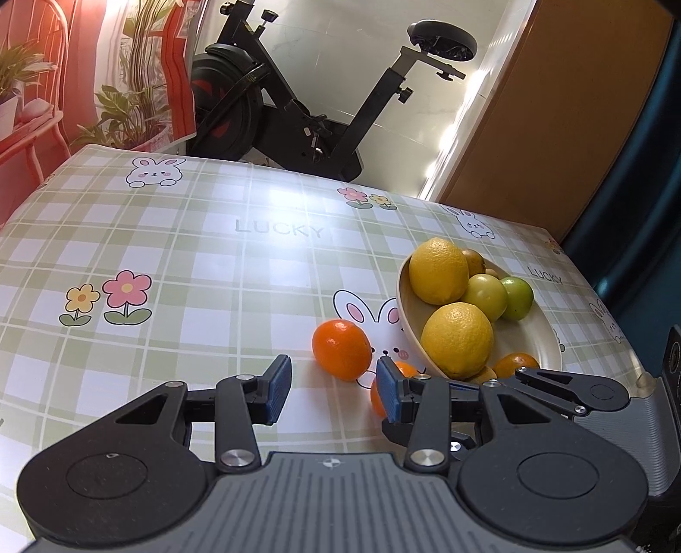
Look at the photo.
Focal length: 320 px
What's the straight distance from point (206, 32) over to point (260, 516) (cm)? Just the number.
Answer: 154.0
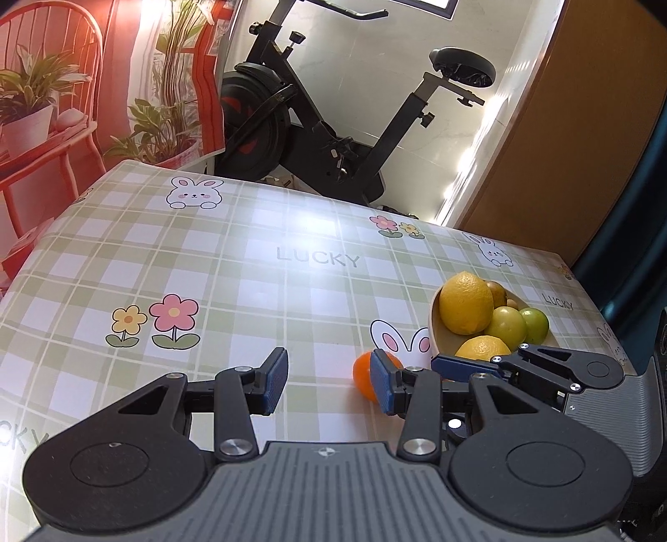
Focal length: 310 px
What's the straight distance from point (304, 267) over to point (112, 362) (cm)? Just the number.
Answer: 19.6
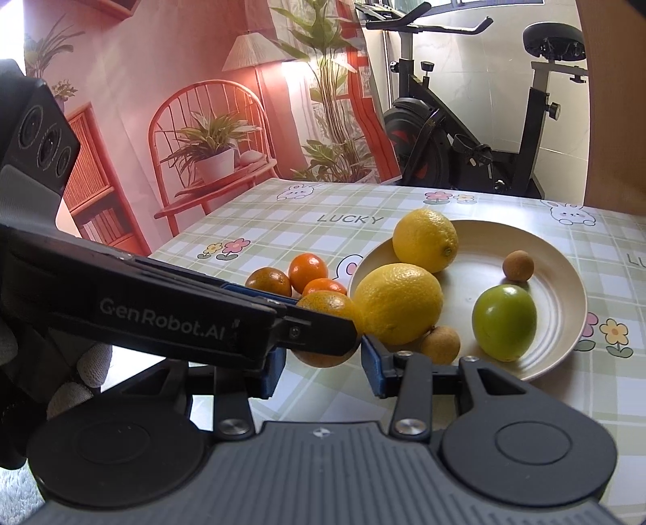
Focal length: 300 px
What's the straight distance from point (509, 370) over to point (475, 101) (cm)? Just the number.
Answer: 130.7
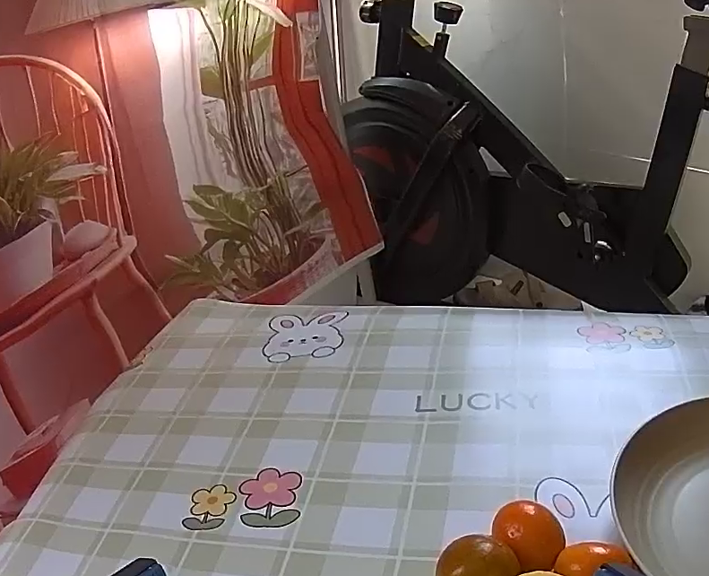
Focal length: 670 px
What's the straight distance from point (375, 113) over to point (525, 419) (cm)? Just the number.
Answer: 99.2
